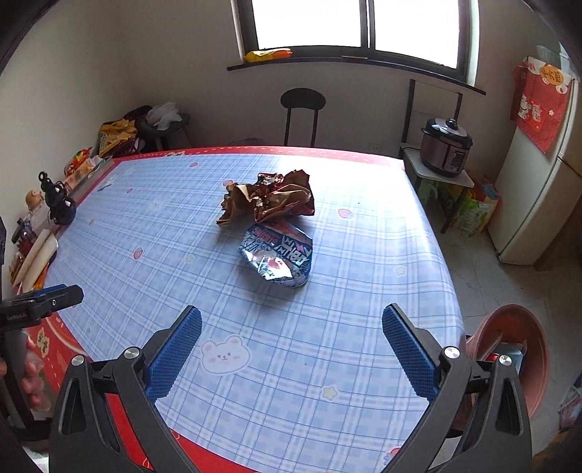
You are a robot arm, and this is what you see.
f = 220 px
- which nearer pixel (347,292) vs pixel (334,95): pixel (347,292)
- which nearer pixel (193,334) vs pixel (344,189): pixel (193,334)
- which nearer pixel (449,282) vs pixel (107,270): pixel (449,282)
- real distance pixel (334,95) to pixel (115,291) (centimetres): 135
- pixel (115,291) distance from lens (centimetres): 33
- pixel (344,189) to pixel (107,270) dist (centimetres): 54
